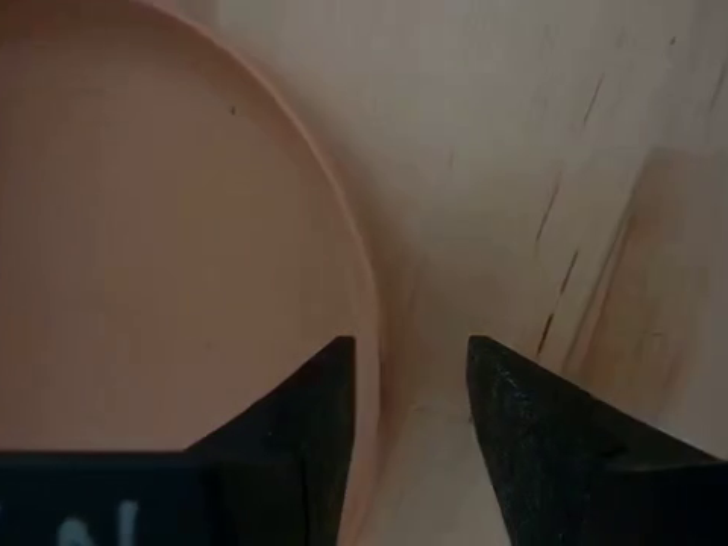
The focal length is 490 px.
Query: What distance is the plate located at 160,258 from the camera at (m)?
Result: 0.130 m.
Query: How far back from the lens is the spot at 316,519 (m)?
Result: Depth: 0.066 m.
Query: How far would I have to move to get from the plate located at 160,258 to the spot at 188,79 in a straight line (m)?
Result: Just about 0.046 m.
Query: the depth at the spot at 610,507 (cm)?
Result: Depth: 5.4 cm.
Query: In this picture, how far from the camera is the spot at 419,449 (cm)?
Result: Estimated at 11.4 cm.
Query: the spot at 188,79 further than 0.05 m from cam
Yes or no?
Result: yes
